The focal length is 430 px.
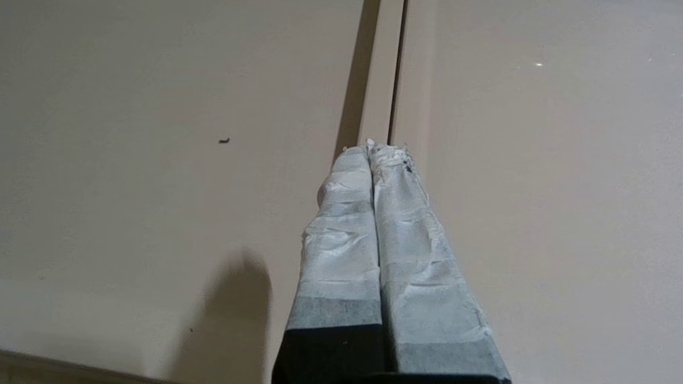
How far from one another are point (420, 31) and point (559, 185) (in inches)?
5.64

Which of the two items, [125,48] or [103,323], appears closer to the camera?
[103,323]

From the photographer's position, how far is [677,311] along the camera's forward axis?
0.245 meters

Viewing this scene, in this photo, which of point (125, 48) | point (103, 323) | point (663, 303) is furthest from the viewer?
point (125, 48)

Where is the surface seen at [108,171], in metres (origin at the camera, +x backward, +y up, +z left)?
(-0.246, 0.012, 0.136)

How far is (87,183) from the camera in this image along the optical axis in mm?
241

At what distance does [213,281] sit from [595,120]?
26.9 cm

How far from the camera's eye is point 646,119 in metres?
0.299

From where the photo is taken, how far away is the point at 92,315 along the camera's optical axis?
0.698 feet

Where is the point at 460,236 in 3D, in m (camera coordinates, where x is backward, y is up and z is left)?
(-0.251, -0.026, -0.069)

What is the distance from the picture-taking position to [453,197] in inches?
10.30

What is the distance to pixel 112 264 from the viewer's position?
224 mm

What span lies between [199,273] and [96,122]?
11.8cm

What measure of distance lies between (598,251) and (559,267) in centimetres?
2.8

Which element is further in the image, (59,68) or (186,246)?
(59,68)

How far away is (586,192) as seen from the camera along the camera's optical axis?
270mm

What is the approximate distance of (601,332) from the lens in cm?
23.5

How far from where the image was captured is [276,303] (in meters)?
0.226

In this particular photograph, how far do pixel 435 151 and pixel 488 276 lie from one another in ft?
0.272

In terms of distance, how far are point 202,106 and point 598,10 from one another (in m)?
0.317

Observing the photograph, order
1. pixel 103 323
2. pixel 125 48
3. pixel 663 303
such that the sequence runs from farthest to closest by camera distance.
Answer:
pixel 125 48 → pixel 663 303 → pixel 103 323

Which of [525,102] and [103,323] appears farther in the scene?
[525,102]

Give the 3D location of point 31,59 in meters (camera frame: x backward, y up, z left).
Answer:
(-0.271, 0.087, 0.202)
